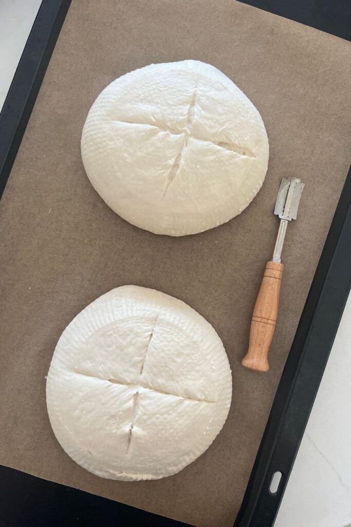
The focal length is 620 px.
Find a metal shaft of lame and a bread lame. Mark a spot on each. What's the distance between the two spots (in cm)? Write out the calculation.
Metal shaft of lame: at (280, 241), depth: about 62.3 cm
Bread lame: at (271, 282), depth: about 61.1 cm
Gap in the image plane: about 4.2 cm
Depth gap = 62.3 - 61.1 = 1.2 cm
Total distance = sqrt(gap in the image plane^2 + depth gap^2) = sqrt(4.2^2 + 1.2^2) = 4.4 cm
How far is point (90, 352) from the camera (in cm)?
57.8
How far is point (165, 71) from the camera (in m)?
0.592
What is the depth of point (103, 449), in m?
0.570
